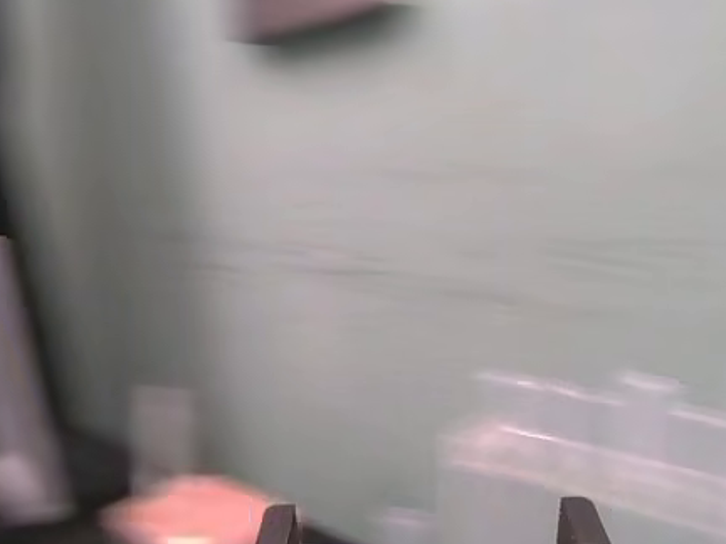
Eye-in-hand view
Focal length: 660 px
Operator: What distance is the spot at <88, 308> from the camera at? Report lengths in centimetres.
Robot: about 140.0 centimetres
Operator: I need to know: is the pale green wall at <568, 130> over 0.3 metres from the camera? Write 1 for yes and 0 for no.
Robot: 1
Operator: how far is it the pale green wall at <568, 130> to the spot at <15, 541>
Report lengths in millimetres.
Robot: about 650 millimetres
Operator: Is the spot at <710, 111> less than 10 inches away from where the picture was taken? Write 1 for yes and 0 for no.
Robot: 0
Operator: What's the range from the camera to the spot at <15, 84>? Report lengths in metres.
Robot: about 1.418 metres
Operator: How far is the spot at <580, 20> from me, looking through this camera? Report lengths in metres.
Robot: about 0.617 metres
